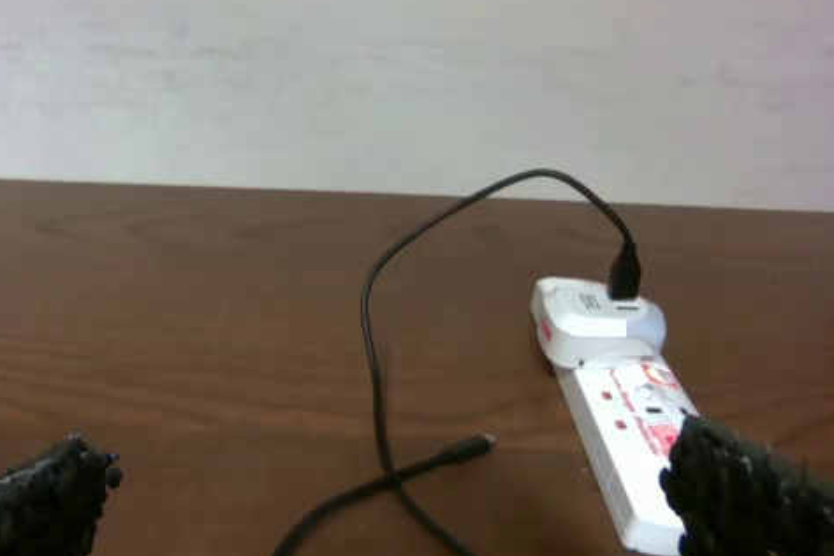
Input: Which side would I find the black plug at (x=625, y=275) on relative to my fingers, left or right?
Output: Right.
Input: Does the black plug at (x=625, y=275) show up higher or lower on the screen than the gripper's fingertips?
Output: Higher.
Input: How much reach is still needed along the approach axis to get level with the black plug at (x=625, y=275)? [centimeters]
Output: ~23.5 centimeters.
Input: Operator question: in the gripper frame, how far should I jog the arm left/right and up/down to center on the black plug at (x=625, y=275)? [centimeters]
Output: 15.1 centimeters right, 6.8 centimeters down.
